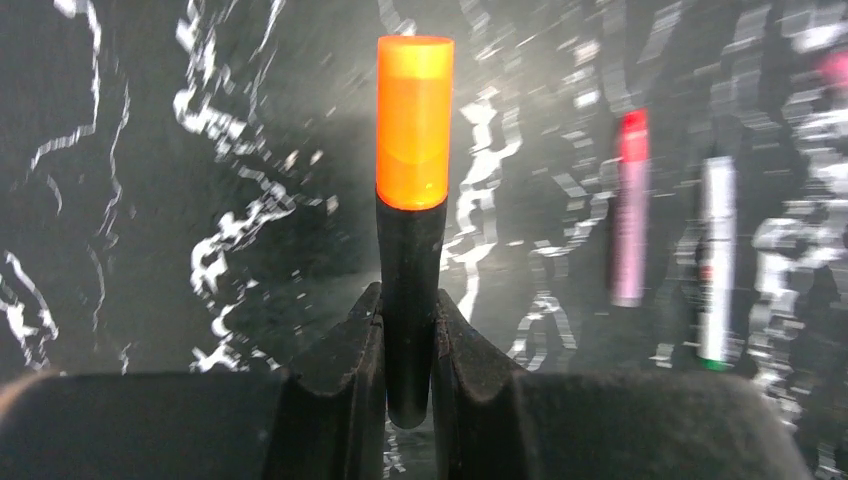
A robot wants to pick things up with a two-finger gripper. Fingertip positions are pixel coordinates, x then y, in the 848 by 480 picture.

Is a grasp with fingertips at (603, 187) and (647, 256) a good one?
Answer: No

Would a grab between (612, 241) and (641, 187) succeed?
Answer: No

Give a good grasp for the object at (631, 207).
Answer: [[599, 217], [654, 212]]

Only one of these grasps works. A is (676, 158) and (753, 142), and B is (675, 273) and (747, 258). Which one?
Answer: B

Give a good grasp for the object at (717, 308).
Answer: [[688, 269], [735, 260]]

